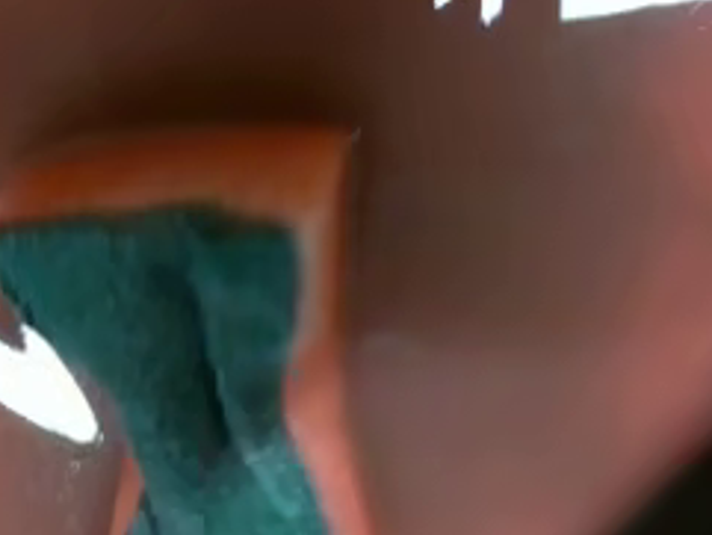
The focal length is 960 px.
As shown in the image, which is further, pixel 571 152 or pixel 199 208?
pixel 571 152

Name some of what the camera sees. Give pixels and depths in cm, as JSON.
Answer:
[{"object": "sponge", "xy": [196, 397], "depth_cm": 13.9}]

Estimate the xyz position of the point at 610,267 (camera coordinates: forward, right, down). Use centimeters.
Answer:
(16.3, 4.4, 0.0)

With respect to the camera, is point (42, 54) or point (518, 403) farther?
point (518, 403)

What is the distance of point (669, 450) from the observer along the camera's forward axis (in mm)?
179

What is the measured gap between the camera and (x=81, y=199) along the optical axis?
0.135 metres

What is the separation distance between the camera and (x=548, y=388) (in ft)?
0.568

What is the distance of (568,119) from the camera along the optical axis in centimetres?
15.3

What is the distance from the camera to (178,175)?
0.454 feet

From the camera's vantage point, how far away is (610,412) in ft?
0.575

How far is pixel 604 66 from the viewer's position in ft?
0.490

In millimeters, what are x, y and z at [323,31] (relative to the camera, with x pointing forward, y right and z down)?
(147, -5, -35)

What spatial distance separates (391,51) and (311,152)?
2.0 cm

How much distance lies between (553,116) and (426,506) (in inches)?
3.10

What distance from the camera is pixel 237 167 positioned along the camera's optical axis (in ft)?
0.458

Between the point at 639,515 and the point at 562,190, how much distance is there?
0.231 ft

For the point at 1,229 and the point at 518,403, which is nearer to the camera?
the point at 1,229

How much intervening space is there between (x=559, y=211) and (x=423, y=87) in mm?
31
